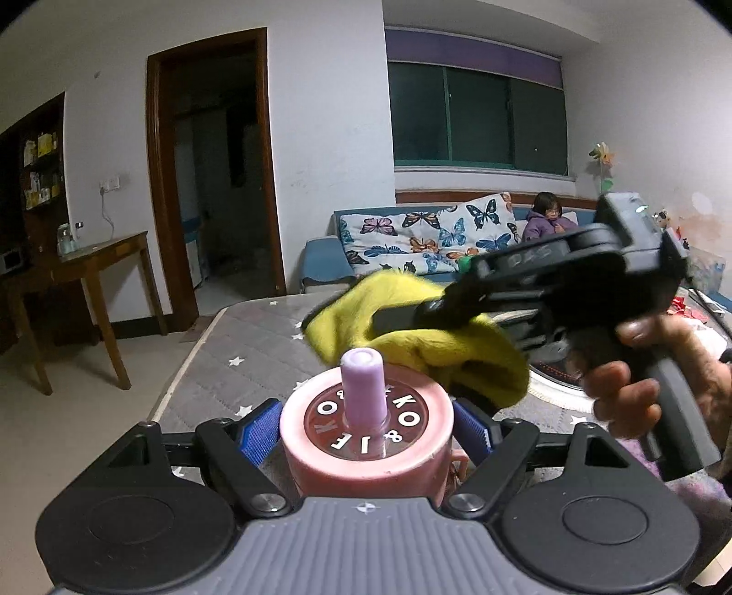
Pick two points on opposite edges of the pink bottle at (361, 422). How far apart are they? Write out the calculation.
True span ≈ 6.0 cm
Opposite edges: (280, 417), (451, 429)
Apparent span = √((451 − 280)² + (429 − 417)²) = 171 px
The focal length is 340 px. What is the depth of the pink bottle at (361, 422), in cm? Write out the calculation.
Depth = focal length × true span ÷ apparent span = 340 × 6.0 ÷ 171 = 11.9 cm
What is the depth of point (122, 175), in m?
1.70
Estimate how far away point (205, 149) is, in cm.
333.2
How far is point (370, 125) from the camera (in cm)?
187.9
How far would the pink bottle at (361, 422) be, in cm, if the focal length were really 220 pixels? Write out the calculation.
Depth = focal length × true span ÷ apparent span = 220 × 6.0 ÷ 171 = 7.7 cm
